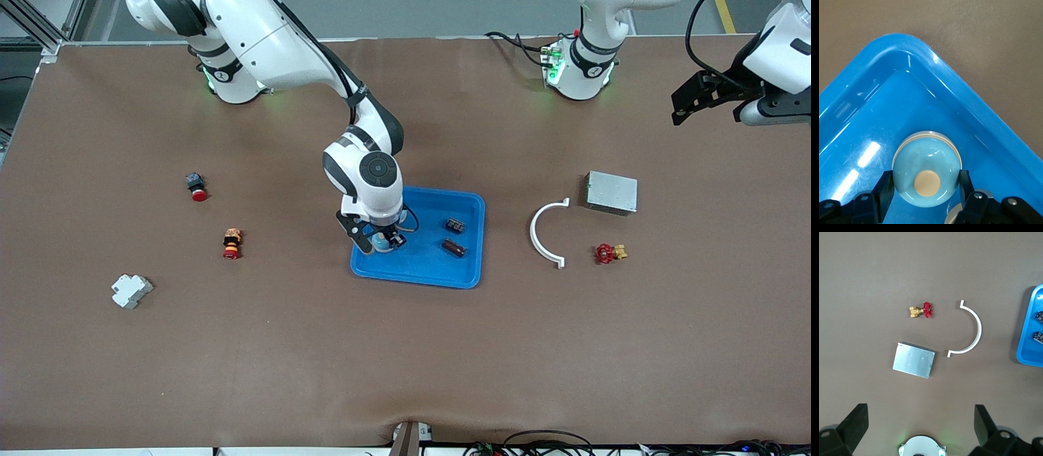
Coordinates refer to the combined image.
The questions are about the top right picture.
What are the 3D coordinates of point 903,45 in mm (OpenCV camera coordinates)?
(-22, -53, 145)

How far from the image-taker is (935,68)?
0.147m

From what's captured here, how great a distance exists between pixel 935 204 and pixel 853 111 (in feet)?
0.365

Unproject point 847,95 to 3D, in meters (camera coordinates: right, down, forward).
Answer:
(-0.068, -0.014, 0.149)

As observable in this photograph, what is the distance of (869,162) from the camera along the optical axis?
0.595 feet

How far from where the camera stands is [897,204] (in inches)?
7.25

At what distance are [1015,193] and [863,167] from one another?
15.7 cm

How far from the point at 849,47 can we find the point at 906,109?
0.267ft

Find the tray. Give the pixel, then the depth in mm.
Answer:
[858,139], 180 mm

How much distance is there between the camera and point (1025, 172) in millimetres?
157

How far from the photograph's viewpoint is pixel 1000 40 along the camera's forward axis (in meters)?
0.174

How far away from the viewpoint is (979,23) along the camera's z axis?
17.3 centimetres

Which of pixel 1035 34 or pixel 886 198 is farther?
pixel 1035 34

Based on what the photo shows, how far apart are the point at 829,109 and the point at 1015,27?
0.185 m

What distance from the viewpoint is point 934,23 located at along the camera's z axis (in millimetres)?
174

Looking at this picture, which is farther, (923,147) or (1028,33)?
(1028,33)

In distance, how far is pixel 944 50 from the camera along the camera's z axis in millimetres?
176

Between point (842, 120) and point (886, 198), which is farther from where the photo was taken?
point (842, 120)
